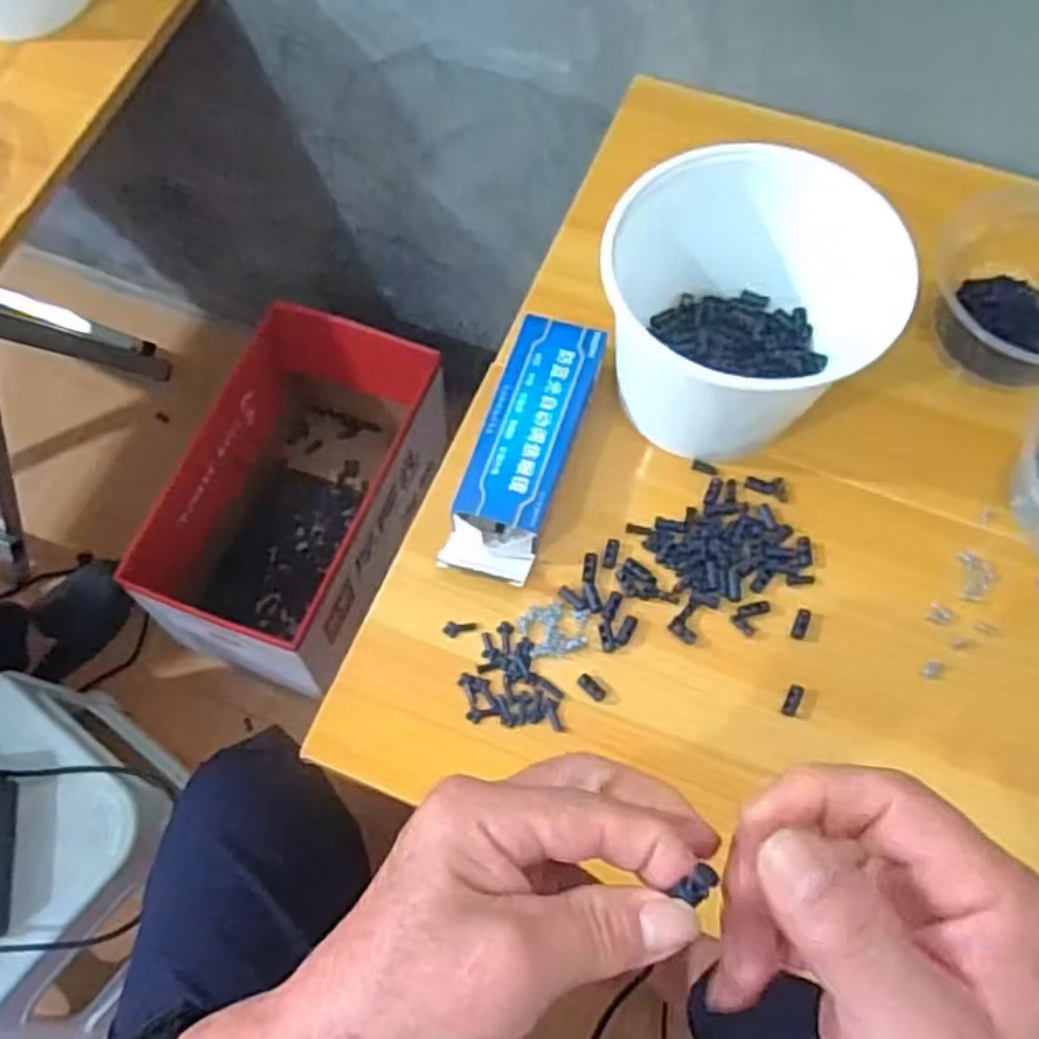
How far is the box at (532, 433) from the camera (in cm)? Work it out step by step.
Endpoints: (566, 322), (479, 574)
Real size ~ 17.0 cm
Size in pixels = sqrt((566 - 479)**2 + (574 - 322)**2) = 267 px
Focal length ~ 860 px
Distance from the camera = focal length * real size / size in pixels = 860 * 17.0 / 267 = 54.8 cm
